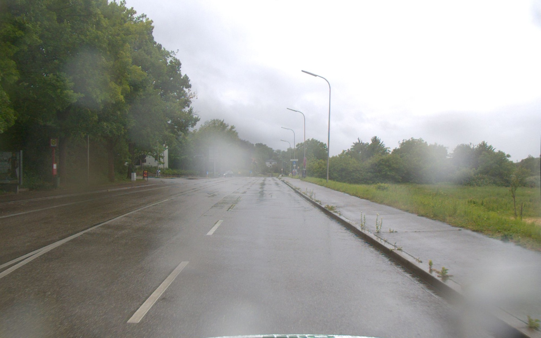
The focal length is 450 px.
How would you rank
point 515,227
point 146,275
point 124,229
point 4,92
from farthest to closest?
point 4,92 > point 124,229 > point 515,227 > point 146,275

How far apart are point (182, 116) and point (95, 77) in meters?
26.1

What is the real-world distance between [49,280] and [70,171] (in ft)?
109

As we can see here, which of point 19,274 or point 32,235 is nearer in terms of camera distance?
point 19,274

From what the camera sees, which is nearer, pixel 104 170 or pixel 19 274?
pixel 19 274

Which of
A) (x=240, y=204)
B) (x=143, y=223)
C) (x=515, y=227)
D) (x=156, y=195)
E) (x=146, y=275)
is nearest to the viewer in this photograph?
(x=146, y=275)

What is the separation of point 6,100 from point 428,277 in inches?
683

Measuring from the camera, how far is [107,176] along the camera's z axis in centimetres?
4228

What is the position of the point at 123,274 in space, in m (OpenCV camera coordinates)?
(-2.13, 1.45, 6.41)

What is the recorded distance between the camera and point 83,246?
8.66 m

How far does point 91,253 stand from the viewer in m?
7.98

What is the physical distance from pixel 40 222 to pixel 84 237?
356 cm

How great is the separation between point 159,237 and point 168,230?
1.34 metres

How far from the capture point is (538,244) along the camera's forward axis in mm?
7837

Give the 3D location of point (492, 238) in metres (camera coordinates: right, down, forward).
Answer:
(4.21, 1.33, 8.77)

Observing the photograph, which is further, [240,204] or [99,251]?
[240,204]

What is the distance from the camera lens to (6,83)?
1780cm

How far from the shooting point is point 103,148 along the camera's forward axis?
48779mm

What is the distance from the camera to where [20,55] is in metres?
19.1

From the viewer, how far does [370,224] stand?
1157 cm

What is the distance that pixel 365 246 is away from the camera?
29.8 ft

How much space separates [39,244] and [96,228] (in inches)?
90.6

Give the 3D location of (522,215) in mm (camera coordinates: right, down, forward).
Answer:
(5454, 1028, 10035)
